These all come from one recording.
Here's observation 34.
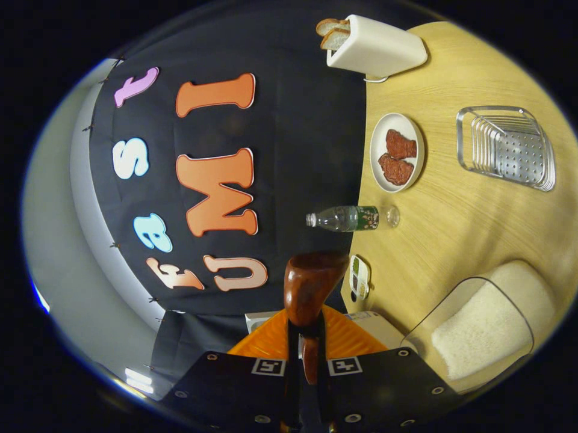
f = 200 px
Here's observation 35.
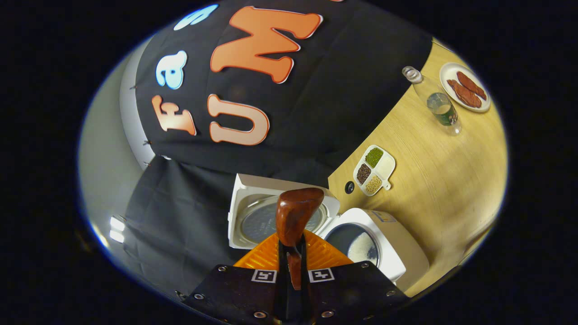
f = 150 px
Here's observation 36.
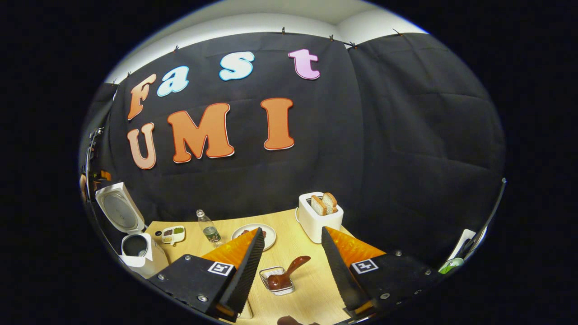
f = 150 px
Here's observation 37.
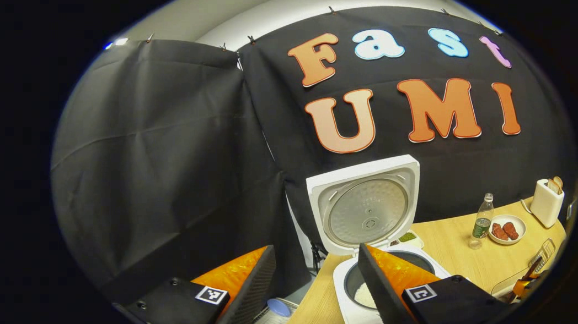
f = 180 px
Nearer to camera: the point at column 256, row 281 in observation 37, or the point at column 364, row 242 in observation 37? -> point at column 256, row 281 in observation 37
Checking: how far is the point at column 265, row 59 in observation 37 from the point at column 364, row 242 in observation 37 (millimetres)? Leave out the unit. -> 1163
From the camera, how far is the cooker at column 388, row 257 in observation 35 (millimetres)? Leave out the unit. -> 149
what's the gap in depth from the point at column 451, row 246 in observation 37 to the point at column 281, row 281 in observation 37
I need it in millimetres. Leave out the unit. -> 603
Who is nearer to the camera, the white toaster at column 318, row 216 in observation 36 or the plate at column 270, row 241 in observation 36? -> white toaster
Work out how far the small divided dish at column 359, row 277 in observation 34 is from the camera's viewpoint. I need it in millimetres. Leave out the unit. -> 642
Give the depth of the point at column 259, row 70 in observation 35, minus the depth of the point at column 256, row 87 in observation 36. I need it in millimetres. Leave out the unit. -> -231
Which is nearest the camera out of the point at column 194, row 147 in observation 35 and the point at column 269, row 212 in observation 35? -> point at column 269, row 212 in observation 35
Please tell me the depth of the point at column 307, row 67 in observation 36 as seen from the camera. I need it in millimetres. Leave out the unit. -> 646
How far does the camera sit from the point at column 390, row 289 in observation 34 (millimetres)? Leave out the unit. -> 451
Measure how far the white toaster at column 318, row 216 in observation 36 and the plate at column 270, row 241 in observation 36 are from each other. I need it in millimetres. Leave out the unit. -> 249
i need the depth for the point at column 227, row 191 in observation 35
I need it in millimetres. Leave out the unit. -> 846
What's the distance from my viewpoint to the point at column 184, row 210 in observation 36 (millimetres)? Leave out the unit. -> 707
